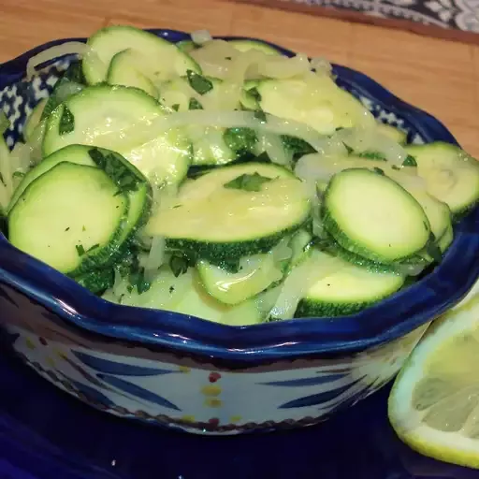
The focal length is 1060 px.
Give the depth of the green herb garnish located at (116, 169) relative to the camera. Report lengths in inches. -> 11.6 in
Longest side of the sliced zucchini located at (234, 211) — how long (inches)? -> 1.8 in
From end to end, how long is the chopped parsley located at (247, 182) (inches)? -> 0.6 in
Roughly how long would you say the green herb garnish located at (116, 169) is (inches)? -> 0.7 in
